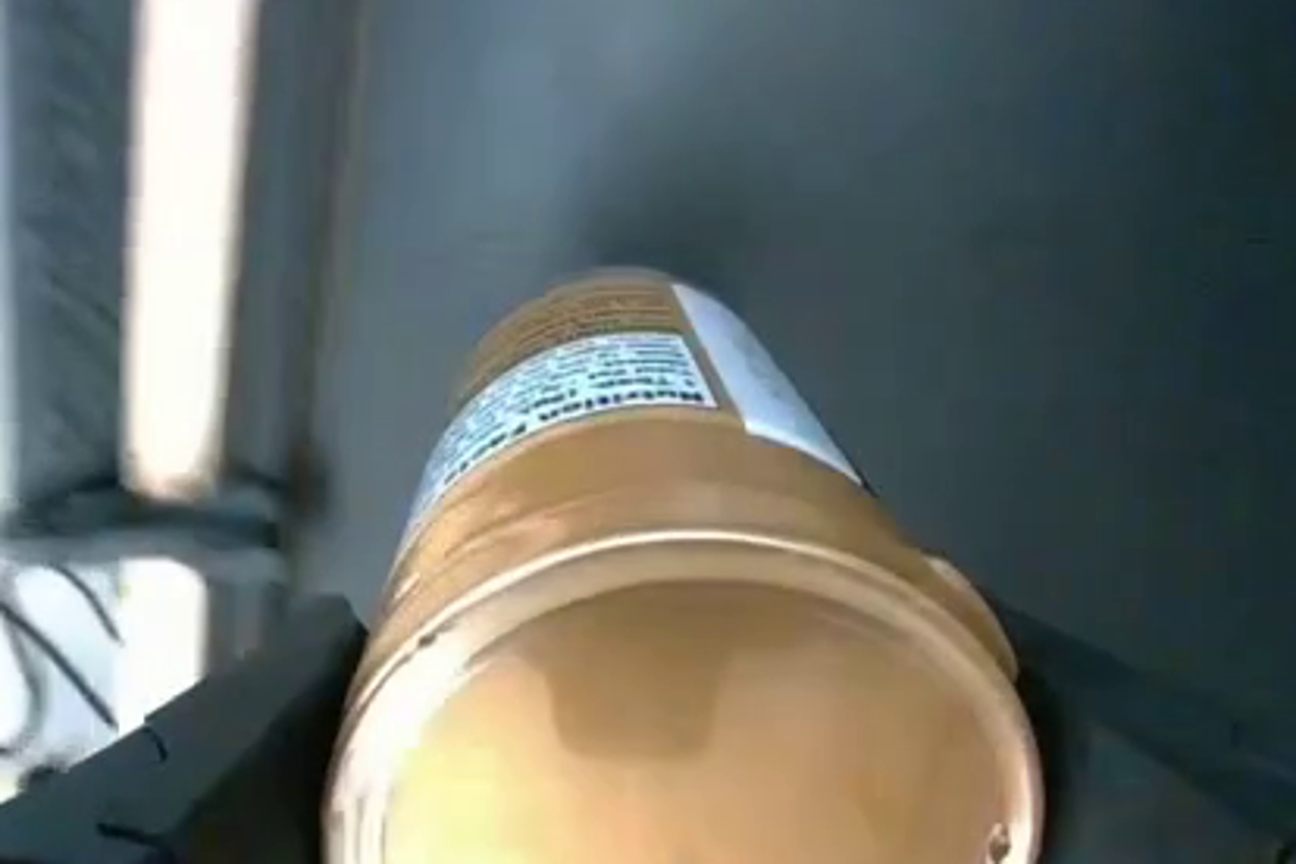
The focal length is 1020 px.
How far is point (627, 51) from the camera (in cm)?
24.2
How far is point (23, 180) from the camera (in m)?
0.259
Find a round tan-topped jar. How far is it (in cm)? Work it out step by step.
Location: (677, 715)
Endpoints: (367, 649), (1009, 649)
Span in the image = 1009 - 367 = 642 px
Physical span ~ 4.9 cm
Distance = focal length * physical span / span in the image = 1020 * 4.9 / 642 = 7.8 cm
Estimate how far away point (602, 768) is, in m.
0.079
